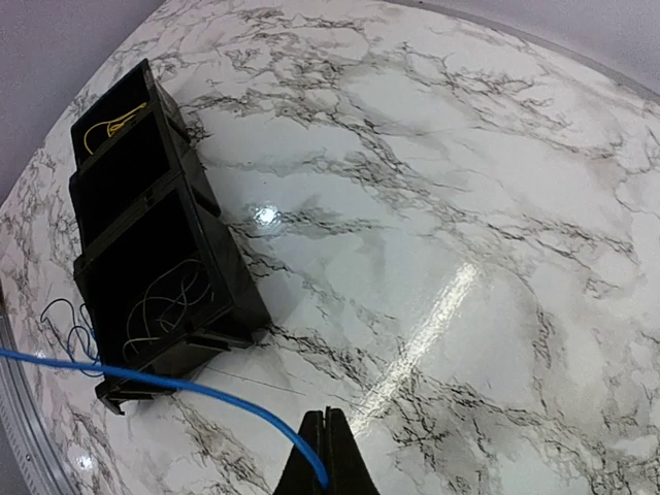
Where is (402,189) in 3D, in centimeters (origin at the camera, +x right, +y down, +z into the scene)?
(6.6, -4.5, 28.1)

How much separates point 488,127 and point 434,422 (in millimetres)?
241

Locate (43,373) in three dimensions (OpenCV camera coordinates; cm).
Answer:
(-36.4, 16.9, 34.7)

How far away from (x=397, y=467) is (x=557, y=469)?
11.4cm

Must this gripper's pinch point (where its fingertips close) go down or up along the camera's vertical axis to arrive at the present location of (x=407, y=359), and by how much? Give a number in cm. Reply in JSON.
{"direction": "down", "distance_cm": 2.8}

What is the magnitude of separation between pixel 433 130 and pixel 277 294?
0.194 metres

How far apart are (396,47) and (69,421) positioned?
1.855ft

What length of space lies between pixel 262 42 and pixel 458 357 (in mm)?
438

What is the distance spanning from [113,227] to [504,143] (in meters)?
0.335

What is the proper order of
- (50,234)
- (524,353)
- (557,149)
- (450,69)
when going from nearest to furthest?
(524,353)
(557,149)
(450,69)
(50,234)

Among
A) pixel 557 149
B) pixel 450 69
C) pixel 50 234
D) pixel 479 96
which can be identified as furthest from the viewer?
pixel 50 234

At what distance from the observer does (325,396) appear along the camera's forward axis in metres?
0.241

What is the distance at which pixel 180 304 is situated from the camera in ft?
0.994

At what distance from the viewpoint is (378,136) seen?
0.307 meters

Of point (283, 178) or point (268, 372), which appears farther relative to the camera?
point (283, 178)

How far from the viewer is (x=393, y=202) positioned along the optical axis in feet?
0.917

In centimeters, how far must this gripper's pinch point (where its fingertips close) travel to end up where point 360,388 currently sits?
15.3

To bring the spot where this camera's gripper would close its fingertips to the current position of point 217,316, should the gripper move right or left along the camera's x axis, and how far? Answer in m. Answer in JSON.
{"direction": "left", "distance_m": 0.063}

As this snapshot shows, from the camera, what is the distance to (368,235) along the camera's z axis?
276mm

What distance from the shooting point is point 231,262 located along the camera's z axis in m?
0.248

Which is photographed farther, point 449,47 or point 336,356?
point 449,47

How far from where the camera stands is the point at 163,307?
0.307 metres

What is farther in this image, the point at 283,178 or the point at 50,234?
the point at 50,234

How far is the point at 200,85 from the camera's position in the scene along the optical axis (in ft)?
1.411

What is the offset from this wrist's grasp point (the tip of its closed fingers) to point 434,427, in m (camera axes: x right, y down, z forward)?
(0.075, 0.071, 0.117)

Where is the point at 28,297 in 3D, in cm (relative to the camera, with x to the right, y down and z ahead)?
(-44.7, 8.1, 41.2)

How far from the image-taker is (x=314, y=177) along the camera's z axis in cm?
31.2
